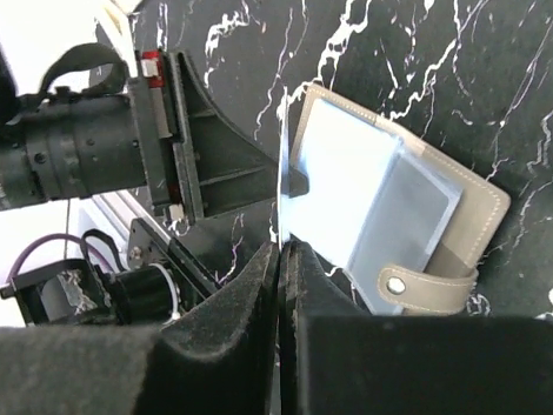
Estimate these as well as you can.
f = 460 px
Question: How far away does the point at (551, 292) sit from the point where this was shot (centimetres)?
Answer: roughly 22.1 cm

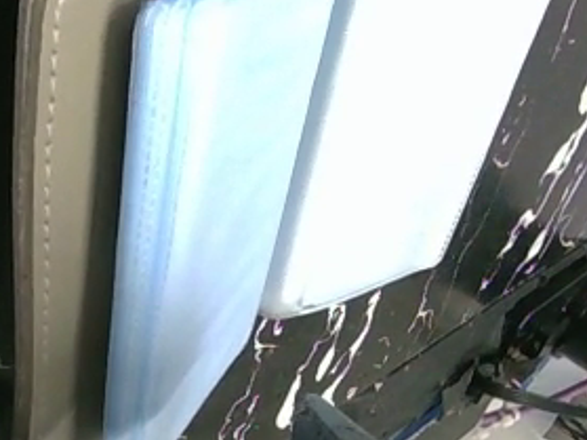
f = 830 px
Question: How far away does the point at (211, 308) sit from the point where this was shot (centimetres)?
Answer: roughly 15.1 cm

